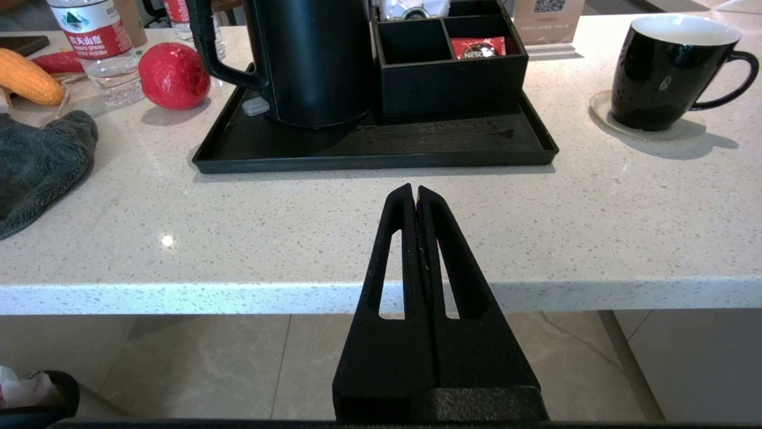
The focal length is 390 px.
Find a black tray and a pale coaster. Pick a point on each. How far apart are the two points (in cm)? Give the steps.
Black tray: pixel (381, 148), depth ≈ 41.0 cm
Pale coaster: pixel (602, 110), depth ≈ 45.2 cm
Difference in the image plane ≈ 26.6 cm
Depth difference = 45.2 - 41.0 = 4.2 cm
Total distance = √(difference in the image plane² + depth difference²) = √(26.6² + 4.2²) = 26.9 cm
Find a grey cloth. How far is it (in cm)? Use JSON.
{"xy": [36, 161], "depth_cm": 37.5}
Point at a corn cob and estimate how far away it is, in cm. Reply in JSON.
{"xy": [27, 77], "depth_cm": 48.7}
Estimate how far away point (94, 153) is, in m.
0.426
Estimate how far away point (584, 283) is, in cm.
28.4
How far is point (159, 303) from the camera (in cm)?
30.6
